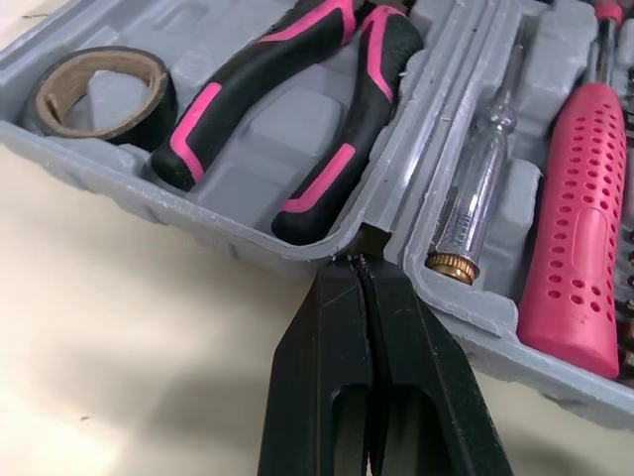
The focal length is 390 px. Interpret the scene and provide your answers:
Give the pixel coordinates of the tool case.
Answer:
[238, 248]

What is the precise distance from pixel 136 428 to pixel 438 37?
153 mm

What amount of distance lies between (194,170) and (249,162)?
0.02m

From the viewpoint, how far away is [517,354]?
0.285 ft

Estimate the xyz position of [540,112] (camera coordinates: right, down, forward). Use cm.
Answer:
(7.7, -4.3, 13.5)

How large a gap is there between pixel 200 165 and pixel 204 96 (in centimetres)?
2.2

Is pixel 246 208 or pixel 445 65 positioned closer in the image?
pixel 246 208

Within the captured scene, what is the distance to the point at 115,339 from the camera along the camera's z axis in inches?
3.85

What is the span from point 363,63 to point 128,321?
0.353ft

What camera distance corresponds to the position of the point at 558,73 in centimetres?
13.8

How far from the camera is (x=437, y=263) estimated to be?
101 millimetres

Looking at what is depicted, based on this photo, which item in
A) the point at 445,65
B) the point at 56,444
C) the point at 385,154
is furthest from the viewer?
the point at 445,65

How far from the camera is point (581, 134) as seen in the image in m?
0.12

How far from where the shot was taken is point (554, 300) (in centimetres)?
9.5

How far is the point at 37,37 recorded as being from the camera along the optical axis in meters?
0.13

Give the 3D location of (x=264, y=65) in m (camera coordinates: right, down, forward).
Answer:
(-0.018, -0.056, 0.129)

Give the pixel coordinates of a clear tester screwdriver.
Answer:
(476, 188)

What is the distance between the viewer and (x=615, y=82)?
0.474 feet
